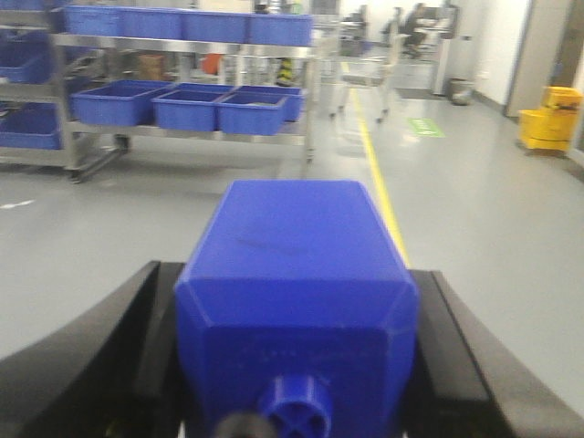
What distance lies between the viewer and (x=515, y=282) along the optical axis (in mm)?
1963

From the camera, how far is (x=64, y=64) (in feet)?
8.462

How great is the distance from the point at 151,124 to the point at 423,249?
1725 millimetres

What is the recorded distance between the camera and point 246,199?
0.382 feet

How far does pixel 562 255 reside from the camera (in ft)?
7.231

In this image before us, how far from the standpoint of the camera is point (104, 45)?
2481 millimetres

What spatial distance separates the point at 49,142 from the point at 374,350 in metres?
3.049

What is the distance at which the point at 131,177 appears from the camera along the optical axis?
115.30 inches

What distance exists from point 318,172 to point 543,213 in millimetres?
1382

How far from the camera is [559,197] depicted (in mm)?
2869

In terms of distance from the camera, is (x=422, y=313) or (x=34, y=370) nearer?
(x=34, y=370)

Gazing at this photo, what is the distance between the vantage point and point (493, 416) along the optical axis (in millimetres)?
67

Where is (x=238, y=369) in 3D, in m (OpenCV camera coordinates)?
(-0.008, 0.029, 0.078)

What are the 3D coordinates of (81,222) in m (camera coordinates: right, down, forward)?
(-1.036, 0.121, 2.344)

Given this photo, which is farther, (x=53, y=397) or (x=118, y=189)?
(x=118, y=189)

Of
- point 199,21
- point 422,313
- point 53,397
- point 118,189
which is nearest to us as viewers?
point 53,397

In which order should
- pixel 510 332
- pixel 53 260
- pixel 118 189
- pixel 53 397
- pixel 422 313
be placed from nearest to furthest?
pixel 53 397 < pixel 422 313 < pixel 510 332 < pixel 53 260 < pixel 118 189

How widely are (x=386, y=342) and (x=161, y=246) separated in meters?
2.159

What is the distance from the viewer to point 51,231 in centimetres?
224.1

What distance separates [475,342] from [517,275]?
7.228 feet

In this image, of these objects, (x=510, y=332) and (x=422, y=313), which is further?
(x=510, y=332)

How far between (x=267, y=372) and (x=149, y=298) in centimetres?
3.3

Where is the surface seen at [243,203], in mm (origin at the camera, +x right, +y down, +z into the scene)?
(-10, 1, 113)
